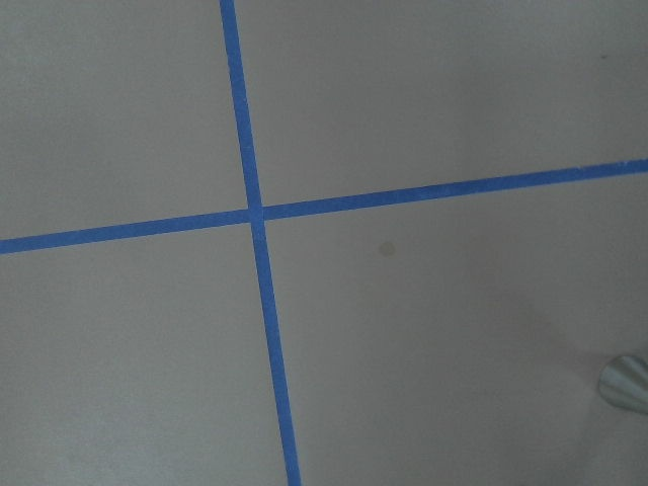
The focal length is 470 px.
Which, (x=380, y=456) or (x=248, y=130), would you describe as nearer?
(x=248, y=130)

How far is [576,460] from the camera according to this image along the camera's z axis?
14.10 inches

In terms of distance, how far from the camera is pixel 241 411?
13.91 inches

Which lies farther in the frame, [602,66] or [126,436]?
[126,436]

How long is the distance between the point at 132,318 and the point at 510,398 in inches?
11.36

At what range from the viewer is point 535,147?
33.7 centimetres

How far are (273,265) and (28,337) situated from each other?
0.190 metres

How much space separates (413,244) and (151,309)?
0.198 metres

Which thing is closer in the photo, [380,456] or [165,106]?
[165,106]

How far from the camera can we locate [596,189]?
0.340 m

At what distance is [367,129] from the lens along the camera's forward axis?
1.101ft

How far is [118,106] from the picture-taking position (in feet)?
1.096

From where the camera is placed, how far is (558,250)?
1.128ft

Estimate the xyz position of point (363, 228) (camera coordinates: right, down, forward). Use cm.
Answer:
(2.9, -1.3, 34.2)

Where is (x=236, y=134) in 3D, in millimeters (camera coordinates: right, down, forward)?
(-63, -80, 336)

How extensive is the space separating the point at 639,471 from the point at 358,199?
0.301m

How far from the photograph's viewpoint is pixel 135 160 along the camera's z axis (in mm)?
337

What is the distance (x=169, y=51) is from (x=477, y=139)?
226 mm

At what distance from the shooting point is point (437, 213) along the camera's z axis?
341 mm

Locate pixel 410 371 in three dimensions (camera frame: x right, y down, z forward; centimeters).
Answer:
(6.4, 9.4, 35.2)

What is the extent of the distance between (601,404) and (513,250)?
0.137 meters
